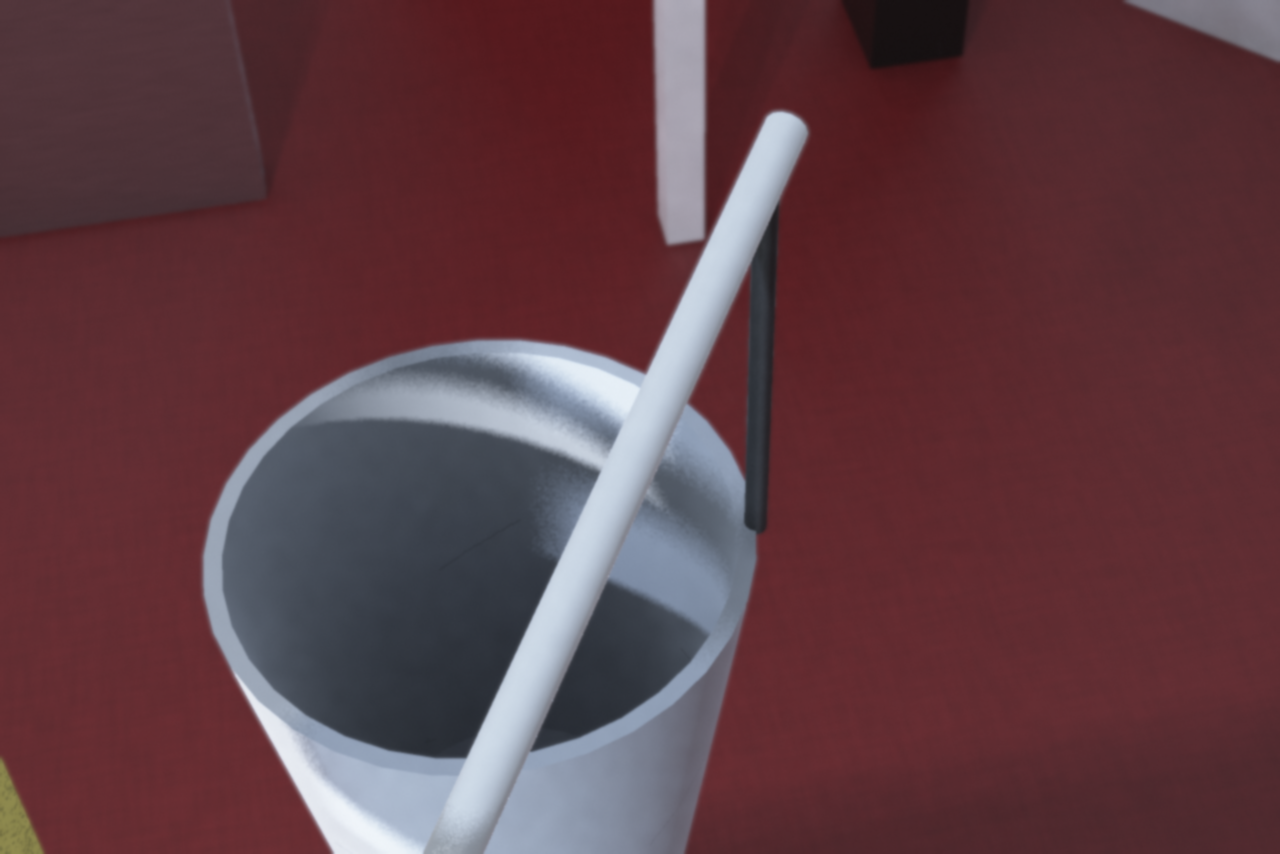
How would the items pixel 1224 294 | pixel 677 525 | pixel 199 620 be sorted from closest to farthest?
pixel 677 525, pixel 199 620, pixel 1224 294

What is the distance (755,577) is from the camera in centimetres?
179.7

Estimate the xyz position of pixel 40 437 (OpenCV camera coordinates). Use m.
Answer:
(-0.551, 0.010, 1.922)

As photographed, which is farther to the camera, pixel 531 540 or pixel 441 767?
pixel 531 540

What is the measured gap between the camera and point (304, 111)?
87.46 inches

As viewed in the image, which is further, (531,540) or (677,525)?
(531,540)

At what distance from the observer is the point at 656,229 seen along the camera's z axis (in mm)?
2089

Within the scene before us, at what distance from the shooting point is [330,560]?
37.6 centimetres

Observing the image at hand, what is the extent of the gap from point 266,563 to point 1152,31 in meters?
2.073

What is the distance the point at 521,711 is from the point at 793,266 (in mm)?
1831

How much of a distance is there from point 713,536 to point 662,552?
0.024 meters

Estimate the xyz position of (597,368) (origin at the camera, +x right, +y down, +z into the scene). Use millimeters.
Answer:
(-7, -10, 362)

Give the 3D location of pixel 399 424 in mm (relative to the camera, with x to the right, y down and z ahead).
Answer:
(-43, 0, 371)

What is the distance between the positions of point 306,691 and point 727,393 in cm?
157.3

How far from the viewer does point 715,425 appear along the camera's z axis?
1.914 meters

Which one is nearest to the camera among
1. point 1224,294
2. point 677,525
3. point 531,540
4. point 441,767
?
point 441,767

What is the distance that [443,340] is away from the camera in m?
1.993

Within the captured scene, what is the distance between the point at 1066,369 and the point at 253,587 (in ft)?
5.471

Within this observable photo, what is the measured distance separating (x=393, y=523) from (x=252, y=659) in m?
0.053

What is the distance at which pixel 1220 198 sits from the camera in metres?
2.102

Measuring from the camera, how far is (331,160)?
2.168 m

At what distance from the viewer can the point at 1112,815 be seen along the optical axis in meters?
1.635
